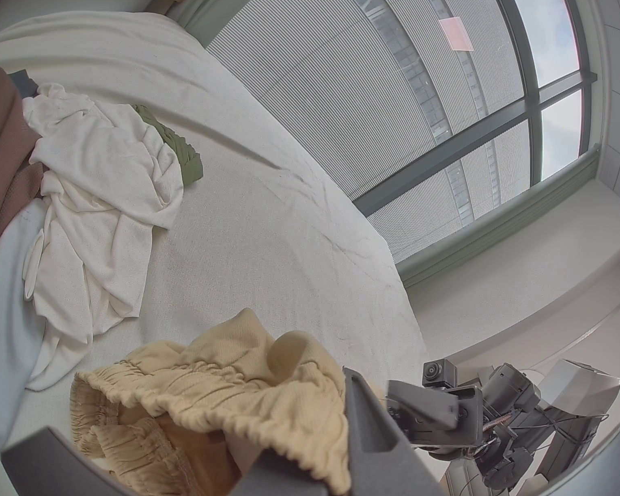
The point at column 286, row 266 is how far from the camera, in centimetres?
39.7 centimetres.
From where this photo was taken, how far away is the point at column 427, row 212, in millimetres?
1514 millimetres.
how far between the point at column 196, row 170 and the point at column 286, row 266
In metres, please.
0.224 metres.
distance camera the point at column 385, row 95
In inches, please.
39.9 inches.
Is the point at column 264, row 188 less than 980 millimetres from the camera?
Yep.
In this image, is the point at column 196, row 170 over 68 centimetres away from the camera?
Nope.
